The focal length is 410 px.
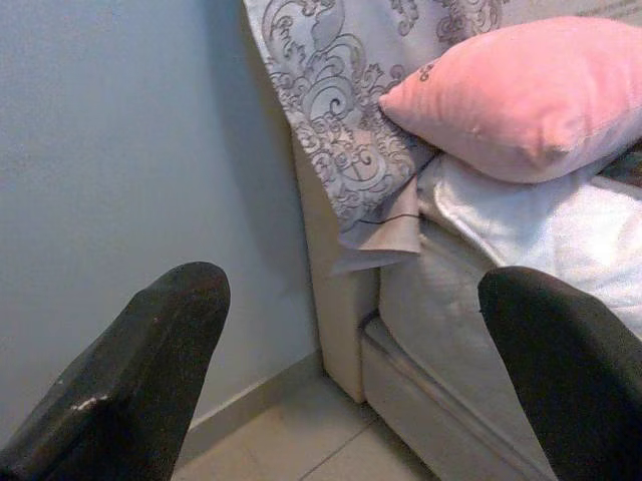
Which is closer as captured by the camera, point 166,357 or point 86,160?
point 166,357

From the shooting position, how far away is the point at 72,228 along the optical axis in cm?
54.7

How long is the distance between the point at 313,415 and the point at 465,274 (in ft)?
1.778

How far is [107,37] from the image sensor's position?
0.486 m

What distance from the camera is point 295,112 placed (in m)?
0.486

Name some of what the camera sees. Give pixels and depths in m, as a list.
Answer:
- grey patterned cloth [341,131]: 0.519 m

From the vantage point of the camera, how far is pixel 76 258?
0.564m

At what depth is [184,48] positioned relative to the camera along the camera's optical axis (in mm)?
534

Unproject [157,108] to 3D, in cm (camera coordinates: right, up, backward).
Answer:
(-22.1, 17.7, -54.7)

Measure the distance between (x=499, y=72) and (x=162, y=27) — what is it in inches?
15.92

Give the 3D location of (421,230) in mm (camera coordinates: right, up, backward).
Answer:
(127, 14, -541)

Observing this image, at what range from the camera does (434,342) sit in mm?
590

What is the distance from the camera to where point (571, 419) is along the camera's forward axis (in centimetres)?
7.1

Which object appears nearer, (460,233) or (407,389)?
(460,233)

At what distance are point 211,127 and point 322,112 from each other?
0.606 ft

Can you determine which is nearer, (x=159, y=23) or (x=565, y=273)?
(x=565, y=273)

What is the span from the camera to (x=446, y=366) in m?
0.588

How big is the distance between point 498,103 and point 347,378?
0.632 meters
